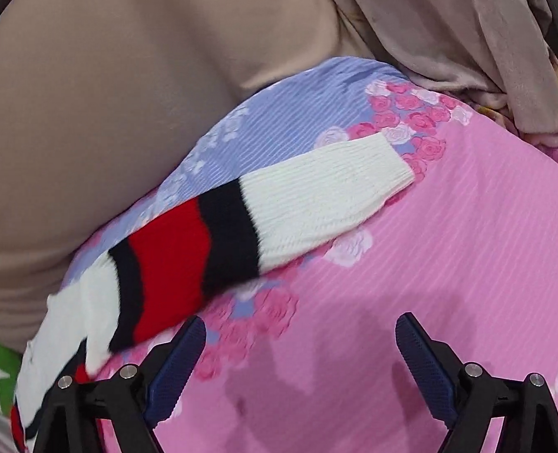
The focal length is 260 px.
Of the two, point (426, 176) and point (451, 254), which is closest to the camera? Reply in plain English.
Comparing point (426, 176) with point (451, 254), the nearer to the camera is point (451, 254).
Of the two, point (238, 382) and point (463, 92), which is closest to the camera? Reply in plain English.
Comparing point (238, 382) with point (463, 92), the nearer to the camera is point (238, 382).
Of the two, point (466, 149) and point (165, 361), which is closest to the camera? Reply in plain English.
Comparing point (466, 149) with point (165, 361), the nearer to the camera is point (165, 361).
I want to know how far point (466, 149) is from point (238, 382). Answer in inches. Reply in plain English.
Between point (466, 149) and point (238, 382), the distance is 9.9 inches.
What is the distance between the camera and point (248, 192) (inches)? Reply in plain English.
Measured from the camera, point (248, 192) is 8.8 inches away.
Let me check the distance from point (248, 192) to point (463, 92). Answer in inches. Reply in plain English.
Point (248, 192) and point (463, 92) sit about 11.5 inches from each other.
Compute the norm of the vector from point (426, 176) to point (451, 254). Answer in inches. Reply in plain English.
Point (426, 176) and point (451, 254) sit about 2.7 inches from each other.
